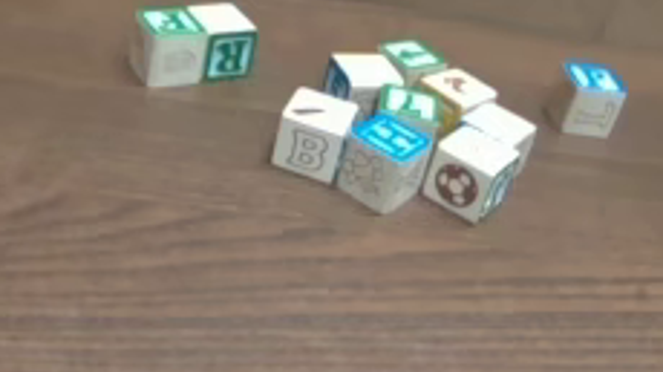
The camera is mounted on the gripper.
Q: If y grows downward from the top of the photo, does the green-faced cube located at (171,36) have a bigger y than the letter cube located at (318,113)?
A: no
Q: With left and right reversed by mistake, which of the whitish cube located at (586,99) or the green-faced cube located at (171,36) would be picked as 'the one on the right'?
A: the green-faced cube
Q: Seen from the camera, does reaching the letter cube located at (318,113) from its left put the hand between the whitish cube located at (586,99) and the letter cube located at (318,113)?
A: no
Q: If this image were shown on a transparent display and viewed from its back, is the green-faced cube located at (171,36) to the right or left of the letter cube located at (318,113)?
A: right
